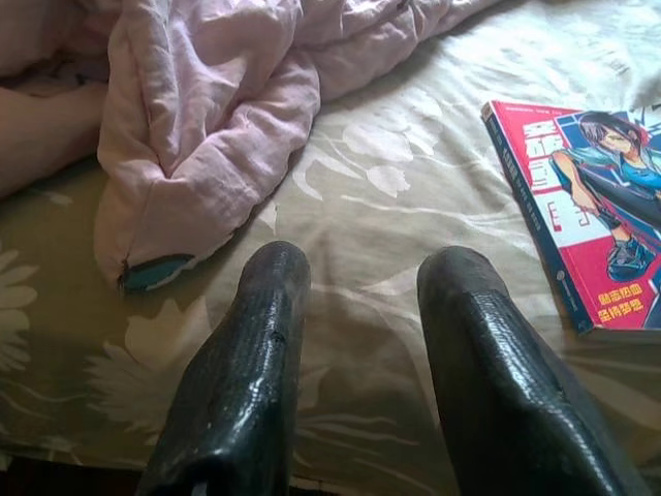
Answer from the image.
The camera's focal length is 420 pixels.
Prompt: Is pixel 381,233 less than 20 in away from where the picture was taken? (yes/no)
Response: yes

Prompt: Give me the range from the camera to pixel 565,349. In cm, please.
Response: 21.5 cm

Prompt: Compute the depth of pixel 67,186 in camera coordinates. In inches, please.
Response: 9.2 in

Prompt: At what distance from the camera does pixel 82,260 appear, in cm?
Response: 22.1 cm

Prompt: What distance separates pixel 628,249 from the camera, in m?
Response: 0.235 m

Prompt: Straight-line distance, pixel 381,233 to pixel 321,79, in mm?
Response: 132 mm

